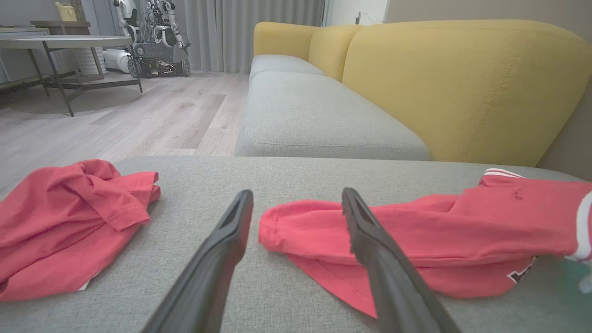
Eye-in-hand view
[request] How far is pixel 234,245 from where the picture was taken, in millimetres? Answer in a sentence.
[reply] Pixel 234,245 is at a depth of 77 millimetres.
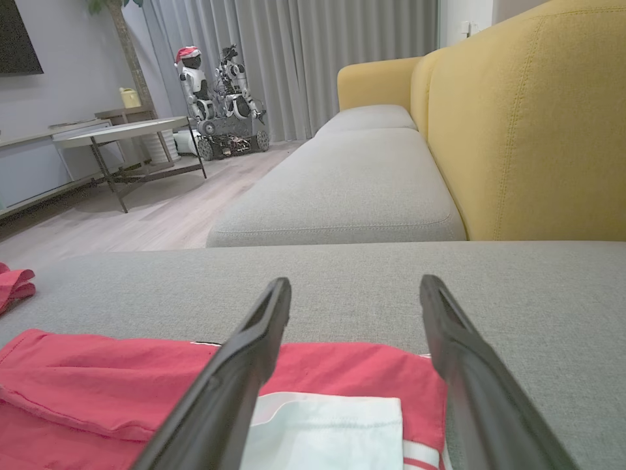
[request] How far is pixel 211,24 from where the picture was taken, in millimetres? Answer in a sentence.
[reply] Pixel 211,24 is at a depth of 3616 millimetres.
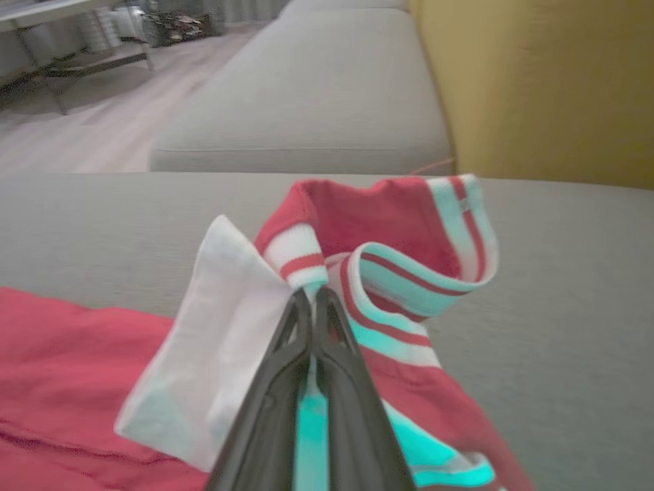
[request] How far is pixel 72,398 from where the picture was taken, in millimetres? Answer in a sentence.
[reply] Pixel 72,398 is at a depth of 200 millimetres.
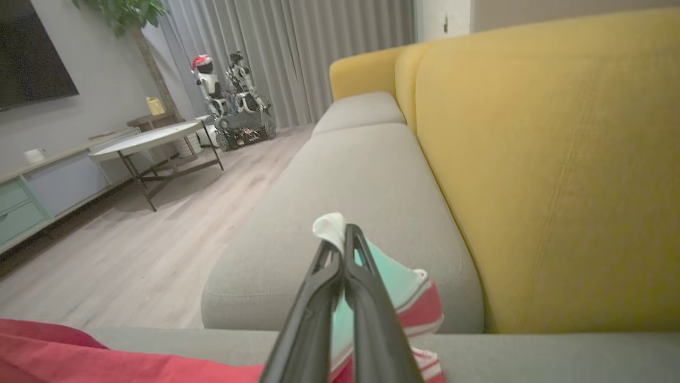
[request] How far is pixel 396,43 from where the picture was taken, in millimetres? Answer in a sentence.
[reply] Pixel 396,43 is at a depth of 3021 millimetres.
